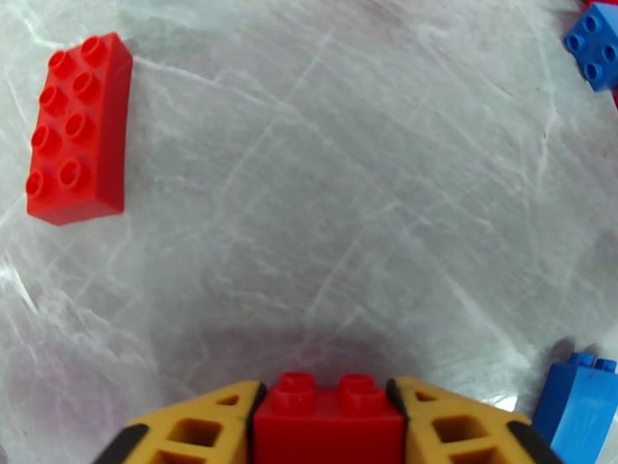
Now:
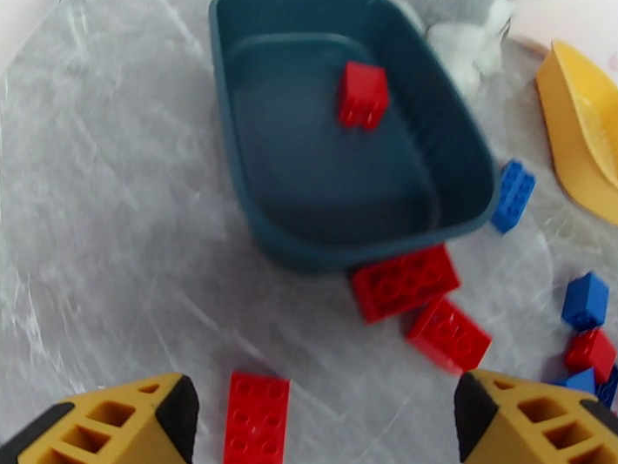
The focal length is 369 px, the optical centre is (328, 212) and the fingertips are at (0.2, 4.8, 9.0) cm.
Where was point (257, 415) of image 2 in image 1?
[67, 86]
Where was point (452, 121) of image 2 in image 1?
out of view
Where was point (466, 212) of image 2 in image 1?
out of view
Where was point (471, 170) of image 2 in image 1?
out of view
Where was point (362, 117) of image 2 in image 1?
out of view
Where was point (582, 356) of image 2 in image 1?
out of view
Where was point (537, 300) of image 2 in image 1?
out of view
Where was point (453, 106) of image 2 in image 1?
out of view
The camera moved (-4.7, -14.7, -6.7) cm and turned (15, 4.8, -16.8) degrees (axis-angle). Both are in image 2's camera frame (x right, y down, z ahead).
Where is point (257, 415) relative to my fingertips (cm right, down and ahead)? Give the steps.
Match in image 1: (67, 86)
Lens distortion: too large to triangulate
Depth by eye ≈ 16.5 cm
Right of the camera ≈ -3.7 cm
Down from the camera ≈ 10.4 cm
From the fingertips = (right, down, depth) − fingertips = (-3.7, 10.4, 16.5) − (0.2, 4.8, 9.0) = (-3.9, 5.6, 7.5) cm
Is that point where the fingertips would close? no
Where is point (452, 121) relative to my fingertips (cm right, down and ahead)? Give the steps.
Match in image 1: out of view, so can't triangulate
Depth by eye ≈ 24.5 cm
Right of the camera ≈ 8.8 cm
Down from the camera ≈ -6.5 cm
From the fingertips = (right, down, depth) − fingertips = (8.8, -6.5, 24.5) − (0.2, 4.8, 9.0) = (8.6, -11.3, 15.5) cm
Is that point where the fingertips would close? no
